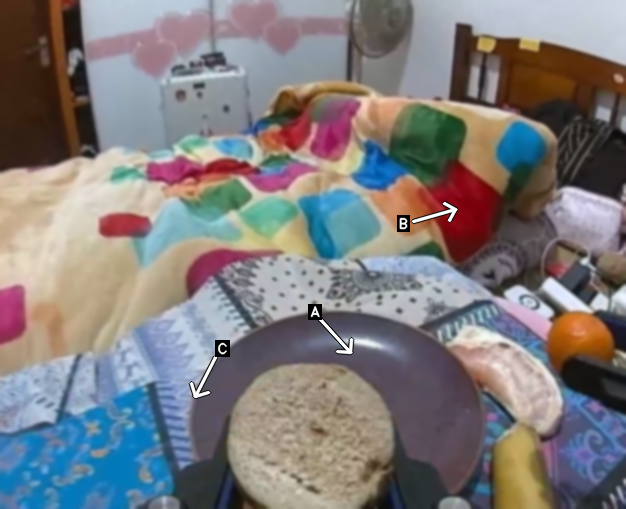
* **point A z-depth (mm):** 319
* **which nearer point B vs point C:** point C
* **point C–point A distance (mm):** 124
